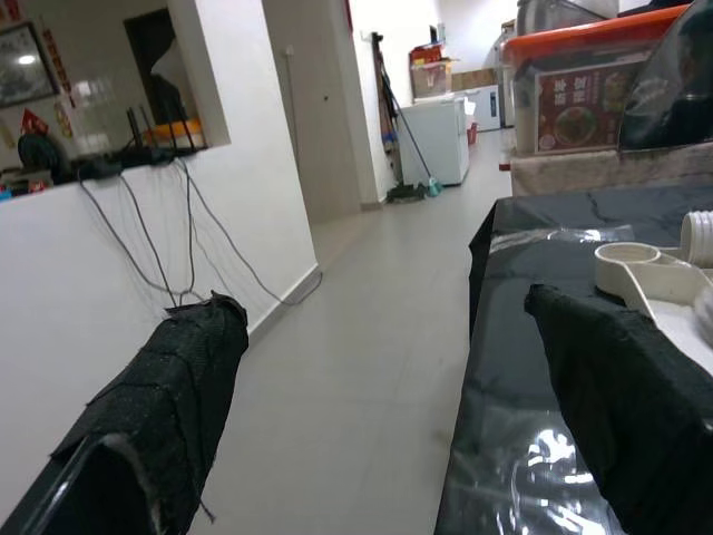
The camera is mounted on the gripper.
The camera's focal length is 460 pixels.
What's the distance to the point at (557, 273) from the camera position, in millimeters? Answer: Roughly 466 mm
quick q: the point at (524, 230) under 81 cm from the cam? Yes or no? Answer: Yes
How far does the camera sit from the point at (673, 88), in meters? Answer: Roughly 0.96 m
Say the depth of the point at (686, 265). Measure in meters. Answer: Roughly 0.34 m
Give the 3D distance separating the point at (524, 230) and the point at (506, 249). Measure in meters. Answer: Roughly 0.07 m
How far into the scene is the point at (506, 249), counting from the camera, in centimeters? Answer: Roughly 56 cm
